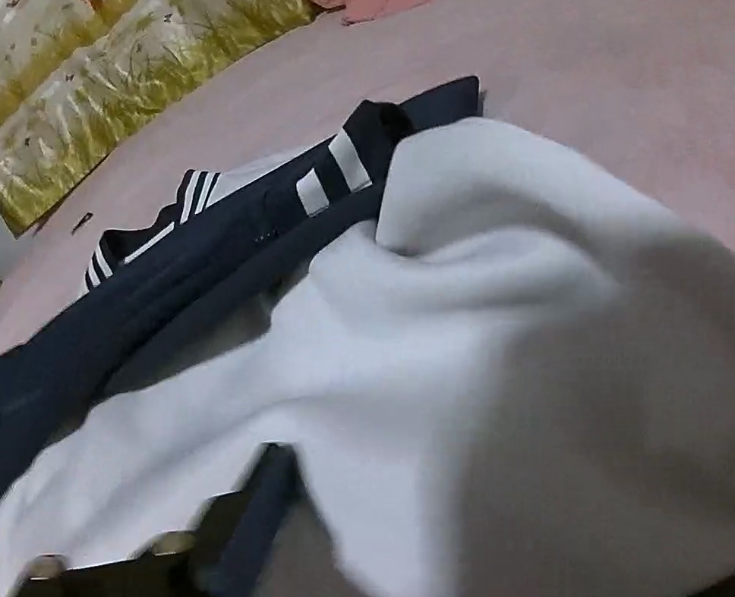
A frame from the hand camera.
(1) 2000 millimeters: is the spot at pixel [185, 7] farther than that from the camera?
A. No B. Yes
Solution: A
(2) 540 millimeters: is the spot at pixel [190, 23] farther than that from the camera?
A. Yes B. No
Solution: A
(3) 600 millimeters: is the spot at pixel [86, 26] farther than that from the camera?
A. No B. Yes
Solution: B
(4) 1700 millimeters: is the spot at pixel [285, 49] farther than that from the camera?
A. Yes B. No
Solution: B
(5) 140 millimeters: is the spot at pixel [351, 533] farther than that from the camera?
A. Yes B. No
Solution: B
